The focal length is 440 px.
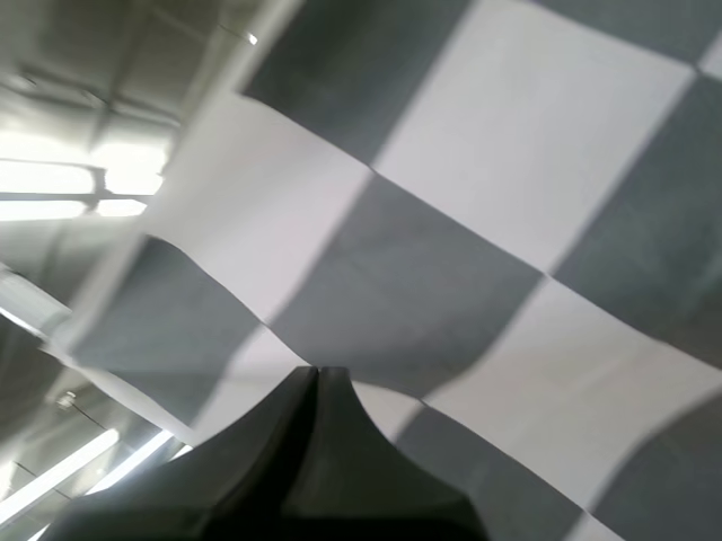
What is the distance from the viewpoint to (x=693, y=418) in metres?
0.32

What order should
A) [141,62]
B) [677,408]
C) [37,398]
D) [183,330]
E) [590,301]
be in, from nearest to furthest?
[590,301] < [677,408] < [183,330] < [141,62] < [37,398]

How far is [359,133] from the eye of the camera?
339mm

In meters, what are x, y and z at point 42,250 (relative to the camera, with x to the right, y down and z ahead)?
(-1.822, -0.105, 2.420)

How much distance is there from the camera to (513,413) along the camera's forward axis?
33.8cm

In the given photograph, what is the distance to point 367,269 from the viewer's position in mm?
338

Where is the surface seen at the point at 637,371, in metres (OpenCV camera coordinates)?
(0.188, 0.071, 0.304)

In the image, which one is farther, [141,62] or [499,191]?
[141,62]

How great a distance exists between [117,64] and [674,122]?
263.3cm

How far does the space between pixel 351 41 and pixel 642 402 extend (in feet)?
1.15

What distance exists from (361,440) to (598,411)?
1.024ft

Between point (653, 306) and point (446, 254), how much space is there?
139 millimetres

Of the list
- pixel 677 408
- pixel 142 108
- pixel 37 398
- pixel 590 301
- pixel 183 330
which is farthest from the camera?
pixel 37 398

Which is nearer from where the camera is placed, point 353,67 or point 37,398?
point 353,67

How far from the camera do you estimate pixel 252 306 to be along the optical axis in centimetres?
36.7

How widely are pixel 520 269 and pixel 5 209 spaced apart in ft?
8.78

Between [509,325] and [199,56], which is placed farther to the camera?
[199,56]

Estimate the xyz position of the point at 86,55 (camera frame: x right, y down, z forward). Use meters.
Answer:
(-1.353, -1.025, 2.077)

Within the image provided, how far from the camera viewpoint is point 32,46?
6.201ft

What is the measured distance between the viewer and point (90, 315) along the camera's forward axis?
415mm

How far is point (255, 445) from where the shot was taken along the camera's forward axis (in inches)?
2.85

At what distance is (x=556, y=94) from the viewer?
0.29m

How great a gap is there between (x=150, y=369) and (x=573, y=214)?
379mm
